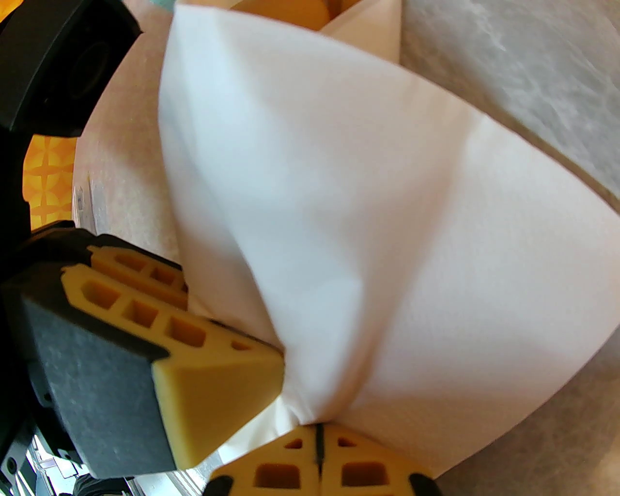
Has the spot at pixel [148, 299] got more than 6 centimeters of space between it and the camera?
Yep

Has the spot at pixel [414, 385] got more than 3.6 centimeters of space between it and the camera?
Yep

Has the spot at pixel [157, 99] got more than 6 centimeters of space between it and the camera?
Yep

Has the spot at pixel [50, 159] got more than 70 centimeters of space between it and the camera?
Nope

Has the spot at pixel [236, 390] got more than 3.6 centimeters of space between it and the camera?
Yep

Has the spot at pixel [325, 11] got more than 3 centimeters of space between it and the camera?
Yep

